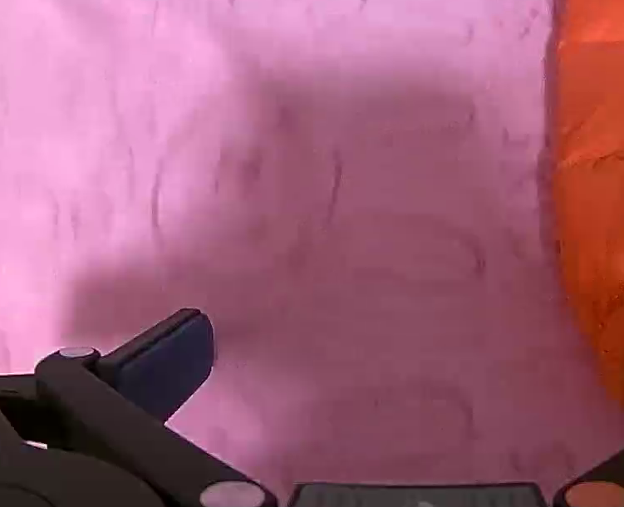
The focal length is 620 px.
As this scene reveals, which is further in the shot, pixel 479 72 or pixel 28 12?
pixel 28 12

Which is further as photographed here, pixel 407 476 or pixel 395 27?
pixel 395 27

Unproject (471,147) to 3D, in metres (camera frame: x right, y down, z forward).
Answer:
(0.056, -0.037, 0.210)

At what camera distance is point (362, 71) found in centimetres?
23.2

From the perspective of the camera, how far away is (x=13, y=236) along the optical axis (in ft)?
0.68

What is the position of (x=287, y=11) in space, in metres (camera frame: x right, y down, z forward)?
(-0.013, -0.104, 0.255)

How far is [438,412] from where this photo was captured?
16.5cm

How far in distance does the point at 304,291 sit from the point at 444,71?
106 millimetres

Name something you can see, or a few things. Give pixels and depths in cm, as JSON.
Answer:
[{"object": "pink cover", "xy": [171, 45], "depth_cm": 24.9}]

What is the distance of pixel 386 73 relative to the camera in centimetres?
23.1

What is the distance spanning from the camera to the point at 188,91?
233mm

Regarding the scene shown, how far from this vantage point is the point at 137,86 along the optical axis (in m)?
0.24

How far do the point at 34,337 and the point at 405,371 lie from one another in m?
0.12

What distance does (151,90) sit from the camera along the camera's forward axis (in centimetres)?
23.6

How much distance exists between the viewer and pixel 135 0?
0.27m

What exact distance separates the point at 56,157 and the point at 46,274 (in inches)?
1.98

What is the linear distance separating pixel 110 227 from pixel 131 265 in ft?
0.06
